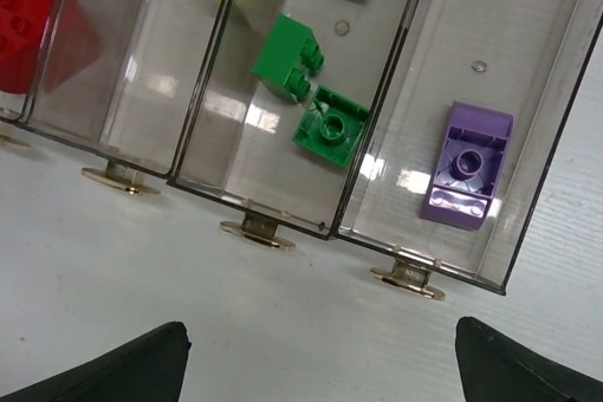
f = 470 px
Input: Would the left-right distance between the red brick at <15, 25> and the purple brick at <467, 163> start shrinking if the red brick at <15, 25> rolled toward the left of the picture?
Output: No
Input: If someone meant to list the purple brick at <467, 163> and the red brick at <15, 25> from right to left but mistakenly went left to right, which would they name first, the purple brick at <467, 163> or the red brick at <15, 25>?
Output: The red brick
